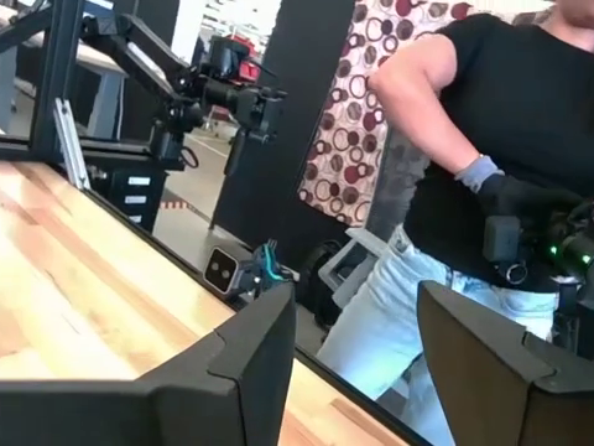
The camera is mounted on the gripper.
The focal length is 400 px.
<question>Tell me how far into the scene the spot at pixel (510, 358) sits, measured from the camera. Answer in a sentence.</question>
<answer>The distance between the lens and the spot at pixel (510, 358) is 6.2 cm.</answer>
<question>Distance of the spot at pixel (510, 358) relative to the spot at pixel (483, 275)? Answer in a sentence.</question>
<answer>The actual distance between the spot at pixel (483, 275) and the spot at pixel (510, 358) is close to 67.0 cm.</answer>
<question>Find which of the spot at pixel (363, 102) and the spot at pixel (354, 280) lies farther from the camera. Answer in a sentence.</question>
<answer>Of the spot at pixel (363, 102) and the spot at pixel (354, 280), the camera is farther from the spot at pixel (363, 102).</answer>
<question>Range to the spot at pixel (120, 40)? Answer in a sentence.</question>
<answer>The spot at pixel (120, 40) is at a depth of 85.5 cm.</answer>
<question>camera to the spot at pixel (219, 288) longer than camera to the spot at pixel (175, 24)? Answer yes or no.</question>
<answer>No.</answer>
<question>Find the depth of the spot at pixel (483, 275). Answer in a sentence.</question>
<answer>The spot at pixel (483, 275) lies at roughly 66.5 cm from the camera.</answer>
